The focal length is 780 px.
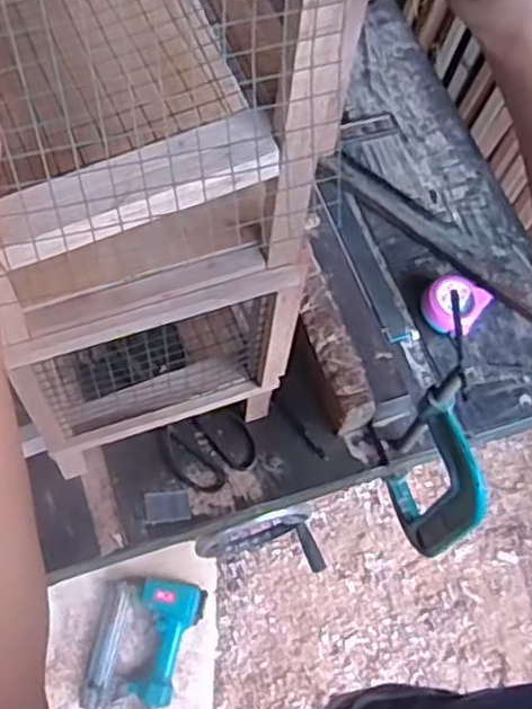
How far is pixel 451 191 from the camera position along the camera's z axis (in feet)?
3.324

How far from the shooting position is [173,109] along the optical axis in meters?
0.493

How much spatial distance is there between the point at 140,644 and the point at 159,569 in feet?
0.428

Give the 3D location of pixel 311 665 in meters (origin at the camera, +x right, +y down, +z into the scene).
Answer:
(0.083, 0.565, 1.409)

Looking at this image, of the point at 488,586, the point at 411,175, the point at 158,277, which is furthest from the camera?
the point at 488,586

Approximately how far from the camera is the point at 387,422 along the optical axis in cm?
83.4

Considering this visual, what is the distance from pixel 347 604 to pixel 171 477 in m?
0.764

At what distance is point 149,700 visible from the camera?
1.292m

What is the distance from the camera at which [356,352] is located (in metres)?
0.830

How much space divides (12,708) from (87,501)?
0.455m

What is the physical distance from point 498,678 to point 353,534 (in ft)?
1.265

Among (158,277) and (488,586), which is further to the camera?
(488,586)

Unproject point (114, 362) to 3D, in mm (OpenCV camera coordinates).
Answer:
(-164, 9, 841)

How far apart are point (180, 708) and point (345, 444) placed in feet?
2.447

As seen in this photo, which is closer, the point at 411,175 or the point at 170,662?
the point at 411,175

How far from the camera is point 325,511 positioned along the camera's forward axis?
145.1 cm

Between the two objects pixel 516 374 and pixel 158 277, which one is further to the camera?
pixel 516 374

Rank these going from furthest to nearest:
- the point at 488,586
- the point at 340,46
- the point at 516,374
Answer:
the point at 488,586
the point at 516,374
the point at 340,46

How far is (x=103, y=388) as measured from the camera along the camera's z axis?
0.835 m

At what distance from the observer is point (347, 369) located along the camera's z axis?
2.677 ft

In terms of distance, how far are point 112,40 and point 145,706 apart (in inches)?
44.14

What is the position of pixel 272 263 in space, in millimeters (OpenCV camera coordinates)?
(4, -65, 556)

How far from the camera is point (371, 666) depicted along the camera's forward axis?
1.422m
